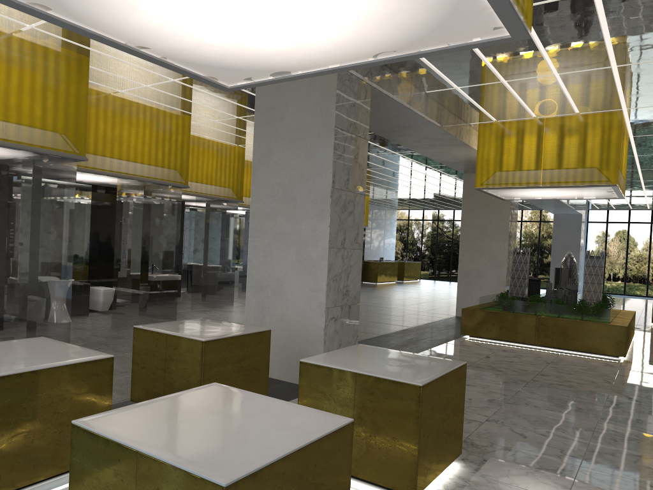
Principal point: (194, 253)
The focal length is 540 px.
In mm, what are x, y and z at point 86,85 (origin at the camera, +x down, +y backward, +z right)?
(-3316, -10780, -2124)

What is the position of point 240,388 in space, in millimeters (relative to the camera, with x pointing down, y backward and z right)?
(1830, -7384, 624)

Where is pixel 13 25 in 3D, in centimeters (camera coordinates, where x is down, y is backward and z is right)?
(-389, -930, -308)

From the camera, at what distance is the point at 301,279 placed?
9327mm

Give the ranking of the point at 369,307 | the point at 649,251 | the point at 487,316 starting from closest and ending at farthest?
the point at 487,316, the point at 369,307, the point at 649,251

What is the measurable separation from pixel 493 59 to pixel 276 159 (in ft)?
14.2

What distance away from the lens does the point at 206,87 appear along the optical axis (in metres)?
12.5

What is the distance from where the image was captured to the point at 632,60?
31.3ft

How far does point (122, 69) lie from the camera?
11.4 m

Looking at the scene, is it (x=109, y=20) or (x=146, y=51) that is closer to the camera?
(x=109, y=20)

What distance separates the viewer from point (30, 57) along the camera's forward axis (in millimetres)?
9811

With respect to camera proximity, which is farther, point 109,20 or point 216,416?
point 109,20

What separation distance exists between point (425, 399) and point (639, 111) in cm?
1225

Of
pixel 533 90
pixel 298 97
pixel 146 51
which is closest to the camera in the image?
pixel 146 51

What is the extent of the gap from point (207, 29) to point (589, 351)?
540 inches

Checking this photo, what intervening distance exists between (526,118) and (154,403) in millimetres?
14023

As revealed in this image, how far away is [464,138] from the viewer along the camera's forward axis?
14.7 m

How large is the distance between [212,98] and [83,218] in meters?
5.11

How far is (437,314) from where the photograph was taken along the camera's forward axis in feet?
68.4

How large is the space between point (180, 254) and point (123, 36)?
17.6 metres

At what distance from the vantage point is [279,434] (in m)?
3.53

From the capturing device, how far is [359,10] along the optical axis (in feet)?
13.3

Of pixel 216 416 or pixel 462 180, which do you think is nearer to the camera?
pixel 216 416
